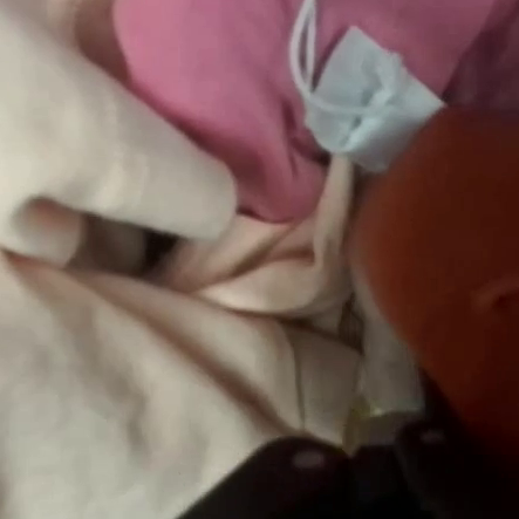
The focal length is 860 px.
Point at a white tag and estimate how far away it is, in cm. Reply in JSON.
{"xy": [367, 81], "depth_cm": 14.4}
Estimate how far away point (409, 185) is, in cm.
13.5
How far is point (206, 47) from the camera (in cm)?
12.8
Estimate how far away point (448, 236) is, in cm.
12.5
